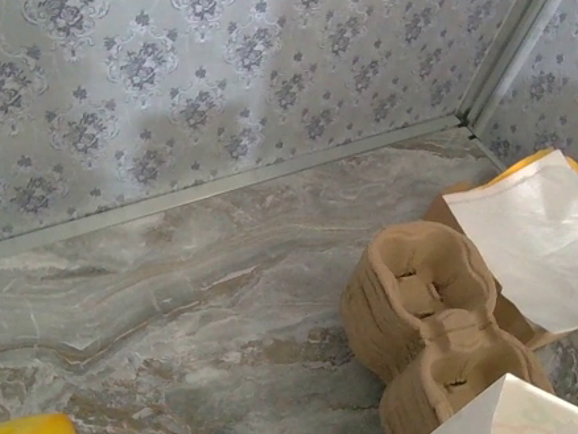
Of the point at column 53, row 143 and the brown moulded-pulp cup carrier seen at column 425, row 326, the shallower in depth is the brown moulded-pulp cup carrier seen at column 425, row 326.
The direct distance between the brown moulded-pulp cup carrier seen at column 425, row 326 and the point at column 568, row 260 works out to 30.0 cm.
The direct distance between the point at column 334, row 286 and the point at column 141, row 3 works out to 33.1 cm.
The camera is separated from the point at column 568, row 260 by 60.0 cm.
Between the point at column 141, row 3 and the point at column 392, row 27, the one that comes first in depth is the point at column 141, row 3.
Measured from the camera, the point at column 334, row 286 is 57.0 cm away.
